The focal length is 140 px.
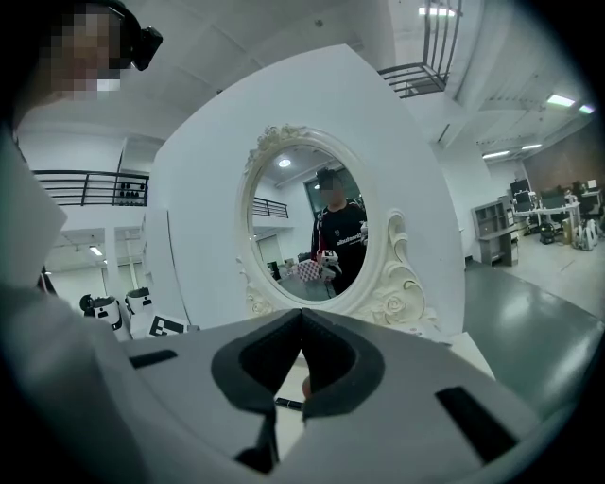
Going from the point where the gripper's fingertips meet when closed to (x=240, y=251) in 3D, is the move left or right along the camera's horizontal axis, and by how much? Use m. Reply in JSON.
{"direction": "left", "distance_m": 0.254}

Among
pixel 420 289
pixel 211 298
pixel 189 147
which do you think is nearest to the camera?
pixel 420 289

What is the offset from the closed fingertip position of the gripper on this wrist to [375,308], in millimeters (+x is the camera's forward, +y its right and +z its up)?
(246, 212, -138)

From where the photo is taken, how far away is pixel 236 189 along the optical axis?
572mm

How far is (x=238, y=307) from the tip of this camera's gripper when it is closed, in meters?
0.67

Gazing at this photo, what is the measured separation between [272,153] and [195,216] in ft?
2.32

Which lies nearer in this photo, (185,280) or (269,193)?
(269,193)

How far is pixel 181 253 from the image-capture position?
103.3 cm

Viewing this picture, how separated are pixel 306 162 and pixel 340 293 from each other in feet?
1.50

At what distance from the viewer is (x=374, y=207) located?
1.095ft

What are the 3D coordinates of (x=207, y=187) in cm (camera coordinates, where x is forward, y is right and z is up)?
(71.3, -55.3, 30.8)

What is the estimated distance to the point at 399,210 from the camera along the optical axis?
1.021 feet

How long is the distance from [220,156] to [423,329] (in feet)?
3.44

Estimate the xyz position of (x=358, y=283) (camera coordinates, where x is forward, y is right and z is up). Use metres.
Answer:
(0.364, 0.152, -0.116)

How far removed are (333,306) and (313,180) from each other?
41.6 cm

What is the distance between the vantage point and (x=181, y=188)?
0.97 metres

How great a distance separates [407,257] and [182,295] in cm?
174.9

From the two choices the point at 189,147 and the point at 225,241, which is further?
the point at 189,147

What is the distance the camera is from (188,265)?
0.94 metres

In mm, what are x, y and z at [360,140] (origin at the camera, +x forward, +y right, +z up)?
(356, 172, 298)

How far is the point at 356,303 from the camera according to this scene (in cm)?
36.8

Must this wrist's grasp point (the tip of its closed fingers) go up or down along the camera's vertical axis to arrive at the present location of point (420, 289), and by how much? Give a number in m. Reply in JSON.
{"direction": "down", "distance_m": 0.072}

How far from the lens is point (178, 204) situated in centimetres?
102.8

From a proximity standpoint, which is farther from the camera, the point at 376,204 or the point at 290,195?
the point at 290,195

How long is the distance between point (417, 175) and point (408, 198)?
72mm

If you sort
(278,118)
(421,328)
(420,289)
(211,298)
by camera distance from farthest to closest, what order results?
1. (211,298)
2. (278,118)
3. (420,289)
4. (421,328)

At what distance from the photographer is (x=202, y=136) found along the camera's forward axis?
774 millimetres
